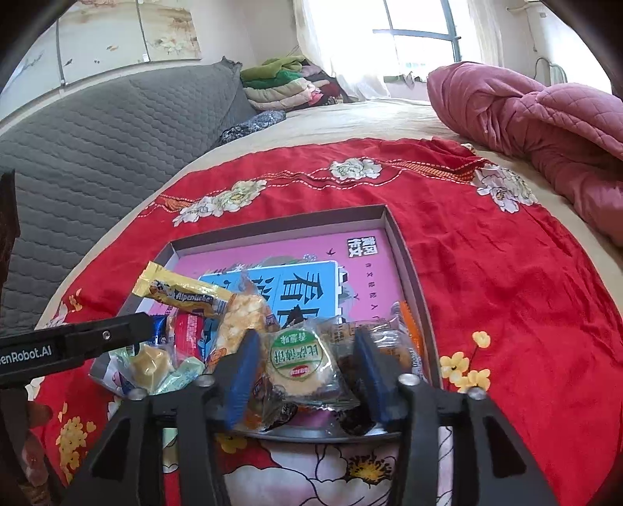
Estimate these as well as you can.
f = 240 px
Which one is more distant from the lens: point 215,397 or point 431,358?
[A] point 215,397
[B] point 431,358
[B] point 431,358
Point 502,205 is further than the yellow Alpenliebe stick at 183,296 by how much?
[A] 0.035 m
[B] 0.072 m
[B] 0.072 m
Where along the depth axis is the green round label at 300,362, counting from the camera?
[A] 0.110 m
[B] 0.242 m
[A] 0.110 m
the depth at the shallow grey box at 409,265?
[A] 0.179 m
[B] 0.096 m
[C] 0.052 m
[A] 0.179 m
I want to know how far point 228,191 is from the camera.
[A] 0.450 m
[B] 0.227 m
[A] 0.450 m
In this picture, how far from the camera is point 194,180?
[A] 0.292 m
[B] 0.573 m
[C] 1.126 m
[B] 0.573 m
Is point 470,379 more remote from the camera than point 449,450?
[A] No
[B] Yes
[B] Yes
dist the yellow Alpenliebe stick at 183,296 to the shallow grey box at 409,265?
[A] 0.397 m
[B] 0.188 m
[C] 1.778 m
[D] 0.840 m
[B] 0.188 m
